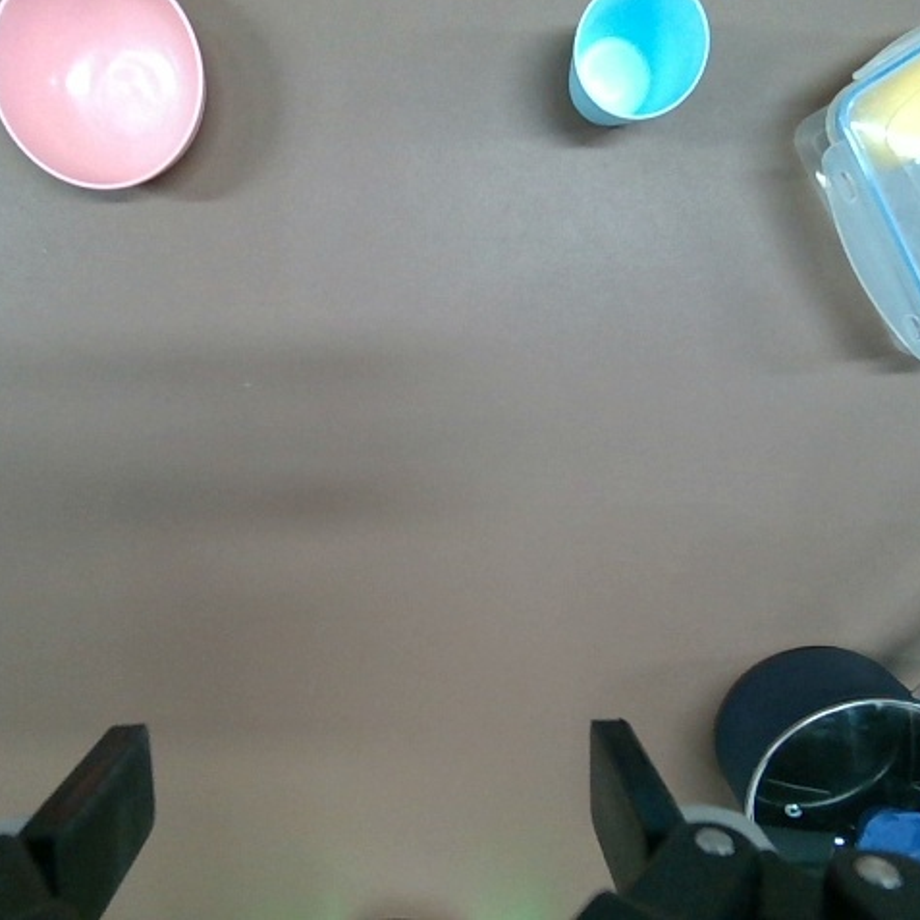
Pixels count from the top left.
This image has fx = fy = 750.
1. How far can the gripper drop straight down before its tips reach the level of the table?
0.417 metres
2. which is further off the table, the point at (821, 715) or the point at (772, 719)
the point at (821, 715)
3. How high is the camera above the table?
0.561 metres
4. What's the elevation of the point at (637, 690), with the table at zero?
0.000 metres
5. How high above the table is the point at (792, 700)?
0.059 metres
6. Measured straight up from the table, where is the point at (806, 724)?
0.086 metres
